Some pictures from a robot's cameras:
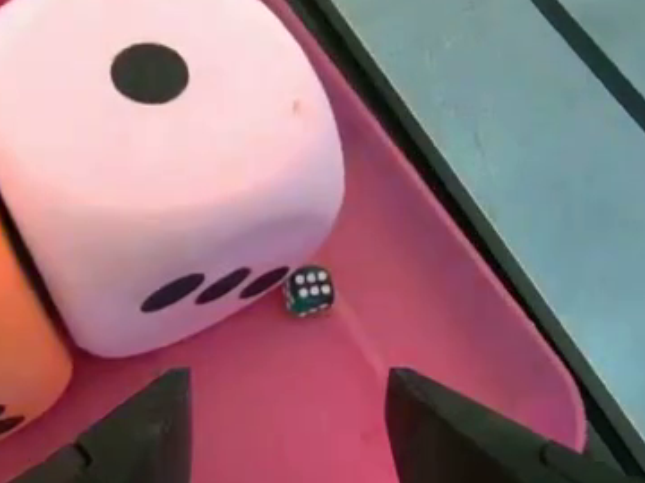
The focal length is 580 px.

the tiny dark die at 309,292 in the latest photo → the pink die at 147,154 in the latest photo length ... 8.9 cm
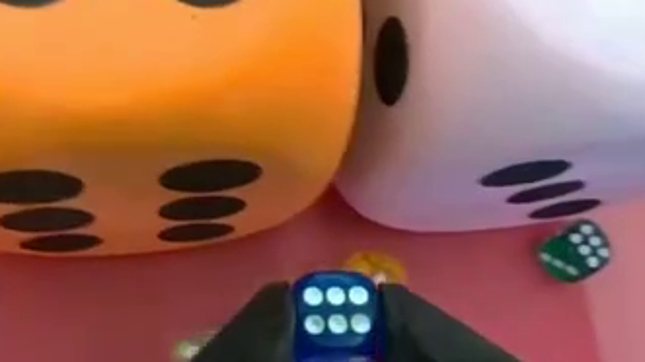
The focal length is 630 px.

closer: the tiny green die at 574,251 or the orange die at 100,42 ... the orange die
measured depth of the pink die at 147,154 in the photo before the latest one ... 12.6 cm
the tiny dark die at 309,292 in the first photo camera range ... 19.7 cm
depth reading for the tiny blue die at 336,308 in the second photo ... 9.9 cm
